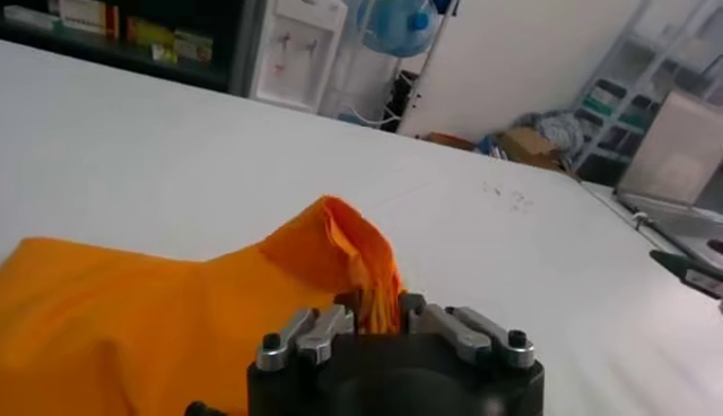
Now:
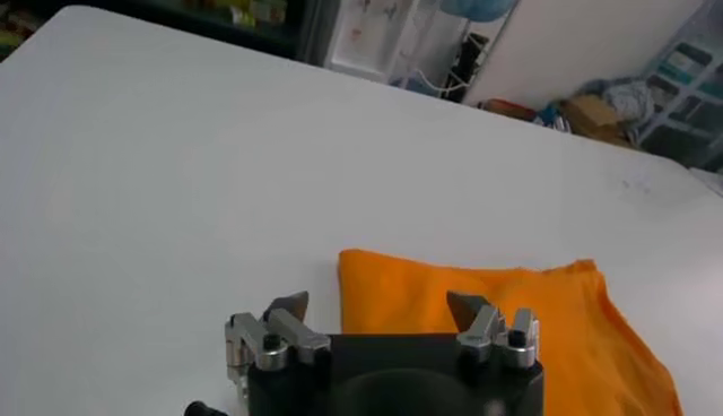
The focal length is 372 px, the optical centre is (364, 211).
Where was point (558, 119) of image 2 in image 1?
[494, 149]
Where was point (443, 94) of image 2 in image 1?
[376, 126]
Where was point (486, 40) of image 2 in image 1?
[415, 76]
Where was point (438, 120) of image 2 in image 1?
[288, 129]
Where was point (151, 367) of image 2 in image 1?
out of view
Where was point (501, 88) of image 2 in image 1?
[438, 122]
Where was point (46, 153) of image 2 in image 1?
out of view
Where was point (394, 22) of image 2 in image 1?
[316, 57]
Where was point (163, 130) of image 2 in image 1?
out of view
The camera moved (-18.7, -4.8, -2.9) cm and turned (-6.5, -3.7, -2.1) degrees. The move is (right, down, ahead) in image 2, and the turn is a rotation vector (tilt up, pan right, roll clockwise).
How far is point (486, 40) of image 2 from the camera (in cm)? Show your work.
Match in image 1: (415, 76)
Lens distortion: small
Corrected for the turn = (415, 76) rotated by (6.5, 3.7, 2.1) degrees = (449, 27)
Disparity in x = 449 - 486 = -37 px
Pixels from centre = 449 - 364 = 85 px
Depth = (focal length × move right - pixels from centre × move ahead) / disparity = (372 × (-18.7) - 85 × (-2.9)) / (-37) = (-6956.4 - (-246.5)) / (-37) = -6709.9 / (-37) = 181.3 cm
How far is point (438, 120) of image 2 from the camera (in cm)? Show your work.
Match in image 1: (288, 129)
Lens distortion: small
Corrected for the turn = (288, 129) rotated by (6.5, 3.7, 2.1) degrees = (315, 82)
Disparity in x = 315 - 438 = -123 px
Pixels from centre = 315 - 364 = -49 px
Depth = (focal length × move right - pixels from centre × move ahead) / disparity = (372 × (-18.7) - (-49) × (-2.9)) / (-123) = (-6956.4 - 142.1) / (-123) = -7098.5 / (-123) = 57.7 cm
